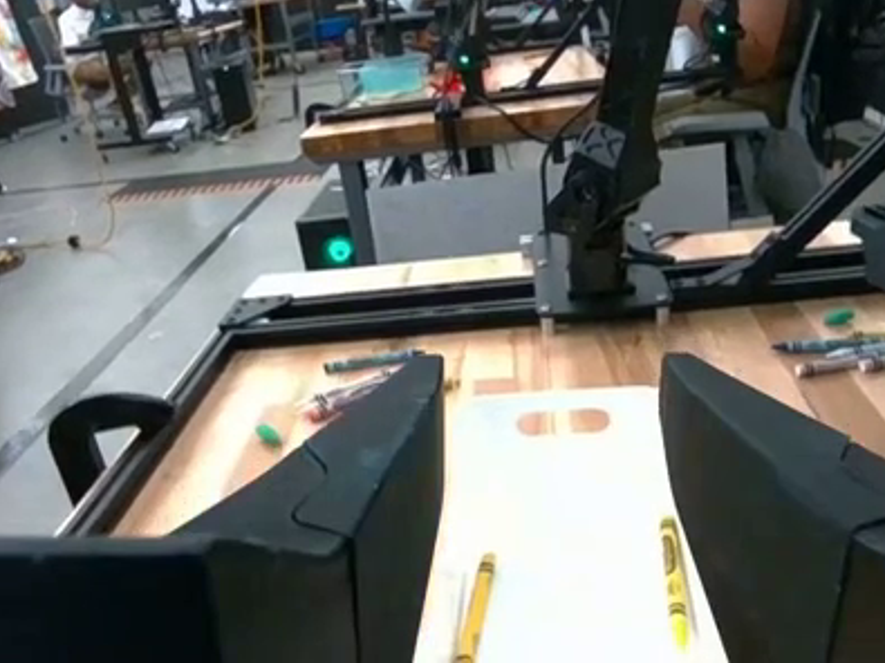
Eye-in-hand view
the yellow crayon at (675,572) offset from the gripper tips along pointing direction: 22.4 cm
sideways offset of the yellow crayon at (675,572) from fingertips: Right by 9.1 cm
